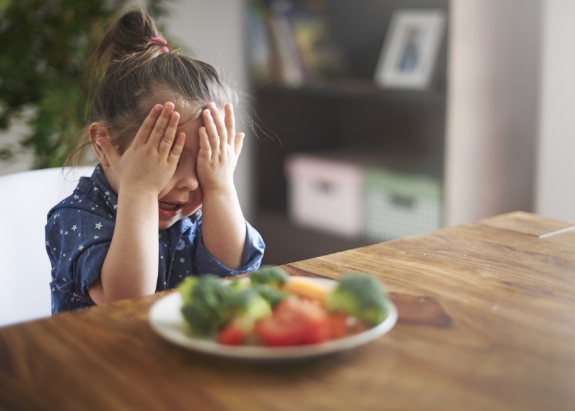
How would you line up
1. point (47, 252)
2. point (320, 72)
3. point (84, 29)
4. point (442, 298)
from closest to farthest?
point (442, 298) < point (47, 252) < point (84, 29) < point (320, 72)

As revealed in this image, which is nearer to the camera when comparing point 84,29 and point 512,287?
point 512,287

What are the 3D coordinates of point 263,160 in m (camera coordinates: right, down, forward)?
(-0.11, -0.20, 2.95)

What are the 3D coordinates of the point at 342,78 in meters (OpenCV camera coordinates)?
(0.21, -0.49, 2.62)

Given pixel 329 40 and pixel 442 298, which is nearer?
pixel 442 298

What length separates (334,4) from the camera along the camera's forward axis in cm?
265

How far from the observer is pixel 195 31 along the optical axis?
284 centimetres

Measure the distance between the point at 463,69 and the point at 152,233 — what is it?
4.41ft

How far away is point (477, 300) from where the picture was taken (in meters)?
0.70

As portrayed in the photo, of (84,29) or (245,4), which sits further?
(245,4)

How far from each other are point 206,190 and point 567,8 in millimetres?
1309

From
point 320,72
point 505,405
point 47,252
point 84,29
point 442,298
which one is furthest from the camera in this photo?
point 320,72

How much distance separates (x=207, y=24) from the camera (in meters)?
2.86

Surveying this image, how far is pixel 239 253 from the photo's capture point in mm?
1068

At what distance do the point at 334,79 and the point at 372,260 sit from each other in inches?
72.3

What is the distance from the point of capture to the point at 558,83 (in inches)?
75.5

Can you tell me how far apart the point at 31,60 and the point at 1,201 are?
1194mm

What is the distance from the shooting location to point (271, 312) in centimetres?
57

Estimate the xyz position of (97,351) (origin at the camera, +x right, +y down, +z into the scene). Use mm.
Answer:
(-164, 126, 583)

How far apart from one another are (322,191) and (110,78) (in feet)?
5.28

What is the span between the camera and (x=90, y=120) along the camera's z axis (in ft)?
3.70

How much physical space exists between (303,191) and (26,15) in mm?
1198

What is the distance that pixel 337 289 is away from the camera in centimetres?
58
